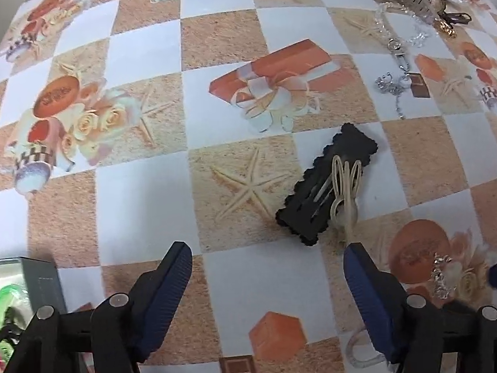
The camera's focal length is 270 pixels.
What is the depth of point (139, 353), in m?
0.059
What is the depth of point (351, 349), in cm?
13.2
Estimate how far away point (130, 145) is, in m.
0.162
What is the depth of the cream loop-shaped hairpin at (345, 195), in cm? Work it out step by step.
Real size ≈ 4.6 cm
Opposite edges: (344, 239), (346, 161)
Size in the image = √((346 − 344)² + (239 − 161)²) = 78 px
Distance from the camera = focal length × real size ÷ size in the image = 270 × 4.6 ÷ 78 = 15.9 cm
